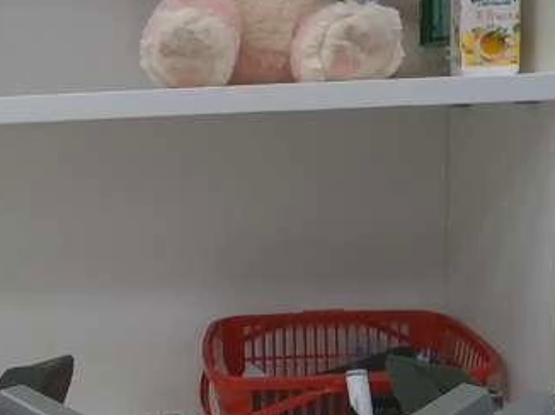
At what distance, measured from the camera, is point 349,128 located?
70.4cm

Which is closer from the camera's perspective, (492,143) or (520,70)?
(520,70)

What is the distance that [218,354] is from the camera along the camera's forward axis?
65.0cm

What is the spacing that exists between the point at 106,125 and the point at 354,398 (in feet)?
1.217

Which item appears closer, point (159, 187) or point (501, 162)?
point (501, 162)

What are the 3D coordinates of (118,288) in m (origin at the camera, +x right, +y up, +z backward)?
(-0.171, -0.087, -0.706)

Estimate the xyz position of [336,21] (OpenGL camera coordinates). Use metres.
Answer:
(0.040, 0.130, -0.478)

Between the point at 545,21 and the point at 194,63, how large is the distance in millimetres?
250

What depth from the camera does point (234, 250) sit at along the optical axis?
711mm

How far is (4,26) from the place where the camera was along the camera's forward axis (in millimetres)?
659

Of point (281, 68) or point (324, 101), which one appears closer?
point (324, 101)

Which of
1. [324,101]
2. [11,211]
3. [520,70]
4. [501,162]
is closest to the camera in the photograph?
[324,101]

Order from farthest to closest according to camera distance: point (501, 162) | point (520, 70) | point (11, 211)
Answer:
point (11, 211) → point (501, 162) → point (520, 70)

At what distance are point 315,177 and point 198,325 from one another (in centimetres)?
20.2

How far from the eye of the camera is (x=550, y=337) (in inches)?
20.02

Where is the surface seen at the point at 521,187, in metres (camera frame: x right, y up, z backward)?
(0.188, 0.015, -0.548)

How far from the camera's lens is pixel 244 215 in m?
0.707

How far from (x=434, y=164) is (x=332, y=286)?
0.543ft

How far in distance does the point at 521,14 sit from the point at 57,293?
1.681ft

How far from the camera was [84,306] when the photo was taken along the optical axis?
0.706 m

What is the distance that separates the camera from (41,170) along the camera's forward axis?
68.3 cm

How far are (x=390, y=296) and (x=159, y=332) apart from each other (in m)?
0.251

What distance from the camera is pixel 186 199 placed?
0.700 m
